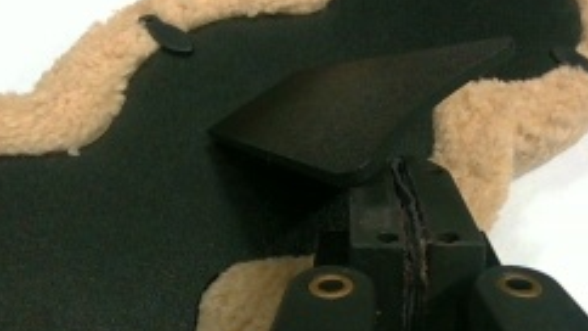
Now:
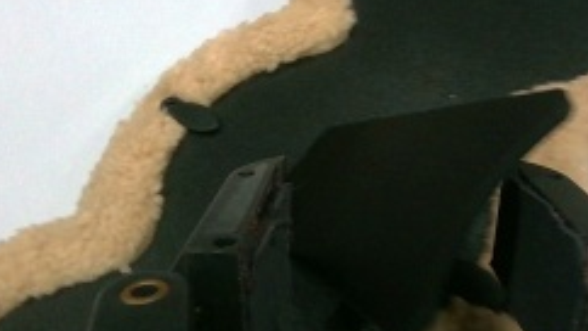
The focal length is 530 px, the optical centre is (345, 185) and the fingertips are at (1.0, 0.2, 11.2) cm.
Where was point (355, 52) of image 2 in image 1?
[330, 20]
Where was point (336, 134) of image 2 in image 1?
[300, 76]
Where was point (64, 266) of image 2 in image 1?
[10, 135]
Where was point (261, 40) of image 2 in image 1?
out of view
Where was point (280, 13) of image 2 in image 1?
out of view
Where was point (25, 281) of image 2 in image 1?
out of view
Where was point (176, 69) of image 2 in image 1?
out of view
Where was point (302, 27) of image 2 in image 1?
out of view
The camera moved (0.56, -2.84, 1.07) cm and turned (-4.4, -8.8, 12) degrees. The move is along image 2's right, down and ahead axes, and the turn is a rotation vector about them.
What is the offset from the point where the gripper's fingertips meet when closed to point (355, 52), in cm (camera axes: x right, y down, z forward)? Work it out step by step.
In image 1: (330, 20)
Lens distortion: small
With the camera's turn undone = (330, 20) rotated by (4.4, 8.8, -12) degrees = (372, -28)
Disparity in y = -28 - 52 = -80 px
Pixels from centre = -28 - 185 = -213 px
Depth = (focal length * move down - pixels from centre * move ahead) / disparity = (530 * (-2.84) - (-213) * 1.07) / (-80) = (-1505.2 - (-227.91)) / (-80) = -1277.29 / (-80) = 16.0 cm
Right of the camera = (x - centre x) * depth / focal length = (355 - 345) * 16.0 / 530 = 0.3 cm
Down from the camera = (y - centre y) * depth / focal length = (52 - 185) * 16.0 / 530 = -4.0 cm
Offset = (right, down, depth) - fingertips = (0.3, -4.0, 16.0) - (1.0, 0.2, 11.2) = (-0.7, -4.2, 4.8) cm
Would closing now pinch that exact spot? no
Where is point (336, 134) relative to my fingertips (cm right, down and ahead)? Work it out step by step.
In image 1: (300, 76)
Lens distortion: small
With the camera's turn undone = (300, 76) rotated by (4.4, 8.8, -12) degrees = (355, 37)
Disparity in y = 37 - 134 = -97 px
Pixels from centre = 37 - 185 = -148 px
Depth = (focal length * move down - pixels from centre * move ahead) / disparity = (530 * (-2.84) - (-148) * 1.07) / (-97) = (-1505.2 - (-158.36)) / (-97) = -1346.84 / (-97) = 13.9 cm
Right of the camera = (x - centre x) * depth / focal length = (336 - 345) * 13.9 / 530 = -0.2 cm
Down from the camera = (y - centre y) * depth / focal length = (134 - 185) * 13.9 / 530 = -1.3 cm
Offset = (right, down, depth) - fingertips = (-0.2, -1.3, 13.9) - (1.0, 0.2, 11.2) = (-1.2, -1.5, 2.7) cm
Would closing now pinch that exact spot? no
